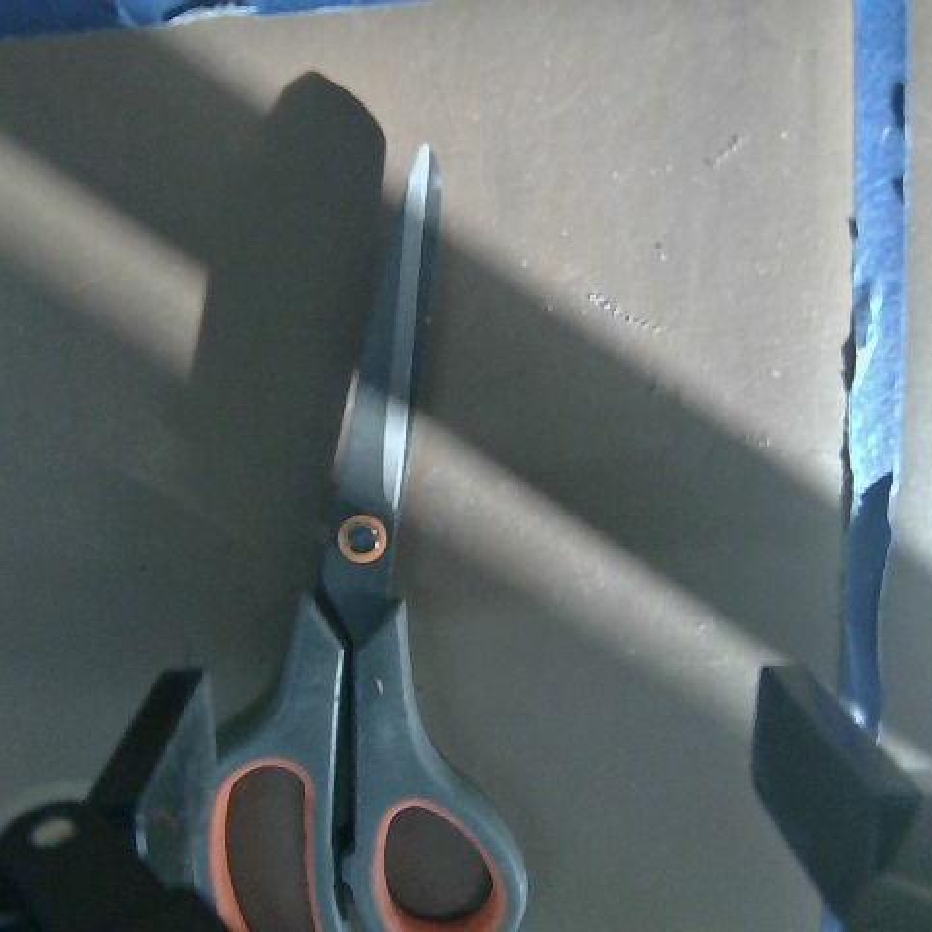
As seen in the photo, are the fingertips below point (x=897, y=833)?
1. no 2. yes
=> 1. no
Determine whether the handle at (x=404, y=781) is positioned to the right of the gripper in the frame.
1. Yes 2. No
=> 2. No
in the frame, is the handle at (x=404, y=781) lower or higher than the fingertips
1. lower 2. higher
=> 1. lower
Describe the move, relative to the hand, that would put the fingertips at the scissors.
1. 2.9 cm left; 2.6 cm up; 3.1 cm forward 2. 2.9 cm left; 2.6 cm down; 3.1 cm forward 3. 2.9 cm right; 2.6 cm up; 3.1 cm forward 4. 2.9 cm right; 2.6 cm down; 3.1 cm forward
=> 2. 2.9 cm left; 2.6 cm down; 3.1 cm forward
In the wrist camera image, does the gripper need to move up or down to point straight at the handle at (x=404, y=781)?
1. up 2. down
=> 2. down
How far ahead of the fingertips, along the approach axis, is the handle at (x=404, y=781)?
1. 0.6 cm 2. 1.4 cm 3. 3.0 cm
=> 3. 3.0 cm
